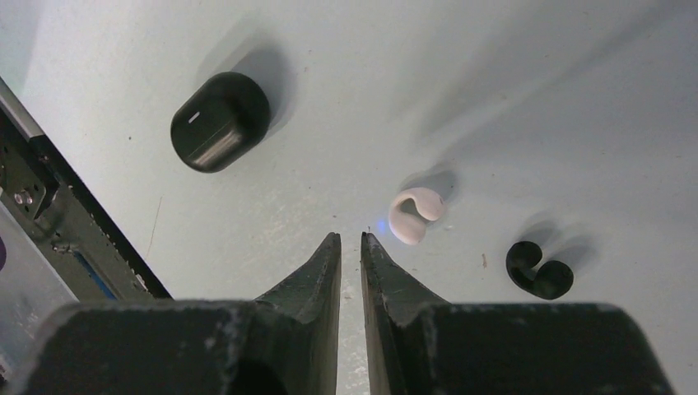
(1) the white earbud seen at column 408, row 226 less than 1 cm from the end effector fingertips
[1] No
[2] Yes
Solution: [1] No
